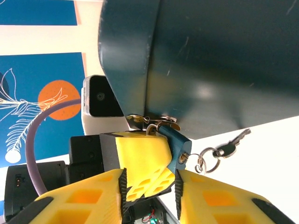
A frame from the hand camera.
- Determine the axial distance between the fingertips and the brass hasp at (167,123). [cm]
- Roughly 3.9 cm.
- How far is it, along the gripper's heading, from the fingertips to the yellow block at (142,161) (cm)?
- Roughly 2.0 cm.
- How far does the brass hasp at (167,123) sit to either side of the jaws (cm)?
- From here, 1.1 cm to the right.
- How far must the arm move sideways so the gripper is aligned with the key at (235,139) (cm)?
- 10.1 cm to the right, approximately.
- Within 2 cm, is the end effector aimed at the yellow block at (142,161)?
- Yep
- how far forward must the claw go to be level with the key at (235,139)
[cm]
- About 11.2 cm along the axis.
